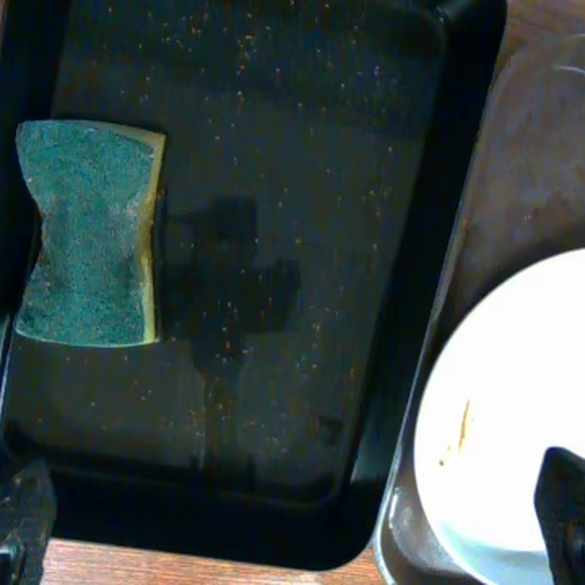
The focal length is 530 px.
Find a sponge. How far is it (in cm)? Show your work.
Pixel: (90, 161)
Edge pixels: (82, 346), (91, 122)
Size in the image = √((91 - 82)² + (346 - 122)²) = 224 px
Actual size ≈ 9.1 cm
Depth = focal length × actual size / size in the image = 530 × 9.1 / 224 = 21.5 cm
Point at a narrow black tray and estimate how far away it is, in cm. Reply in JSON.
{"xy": [212, 436], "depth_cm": 26.2}
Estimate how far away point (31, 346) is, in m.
0.245
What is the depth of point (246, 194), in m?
0.250
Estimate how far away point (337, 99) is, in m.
0.250
